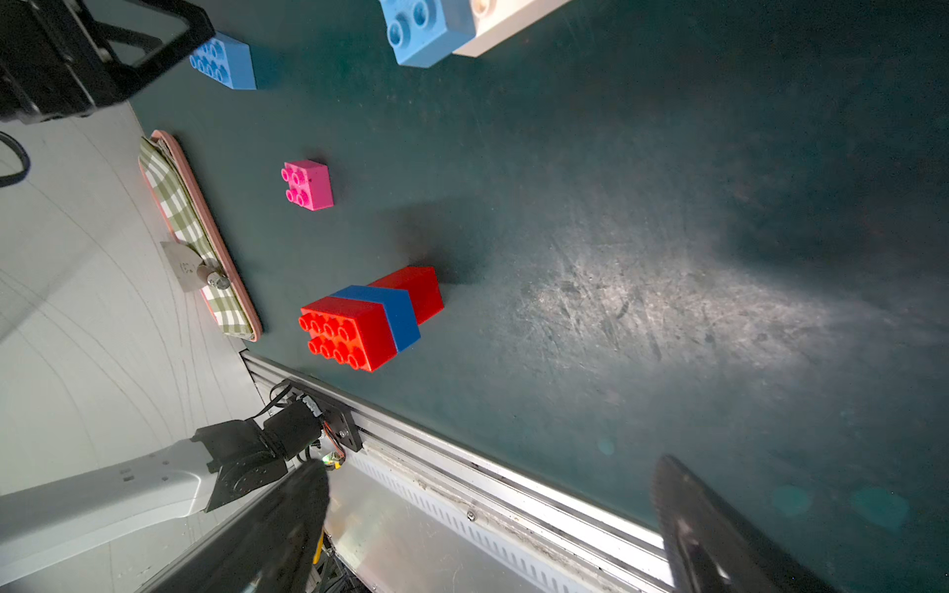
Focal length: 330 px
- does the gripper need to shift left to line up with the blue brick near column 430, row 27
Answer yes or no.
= yes
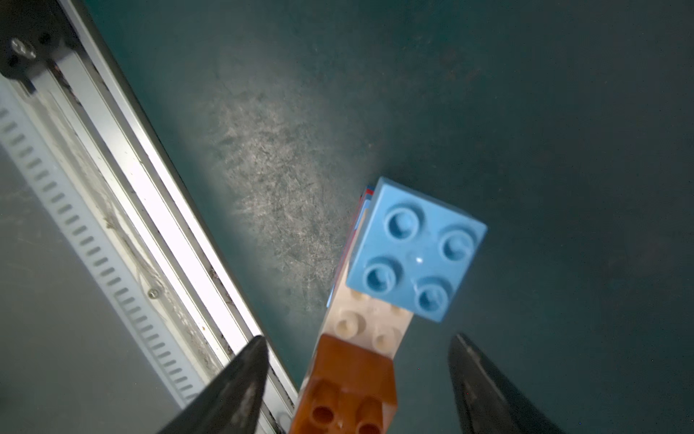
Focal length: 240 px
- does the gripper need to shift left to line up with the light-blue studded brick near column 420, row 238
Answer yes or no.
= no
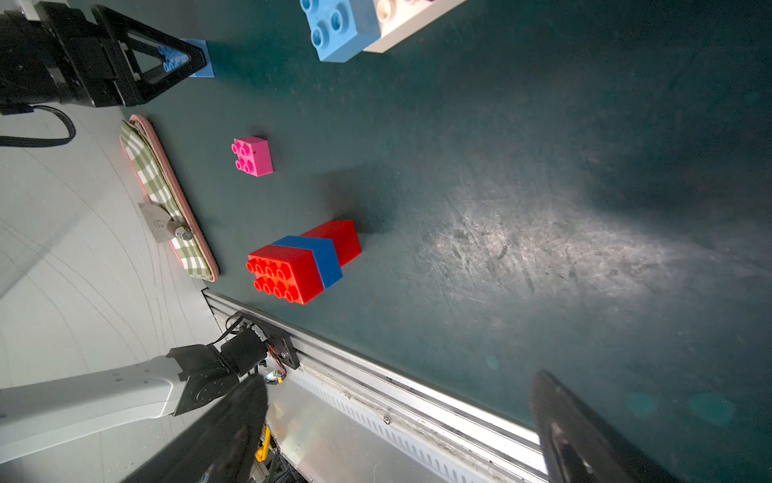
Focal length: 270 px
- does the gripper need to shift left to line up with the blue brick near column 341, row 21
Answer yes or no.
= yes
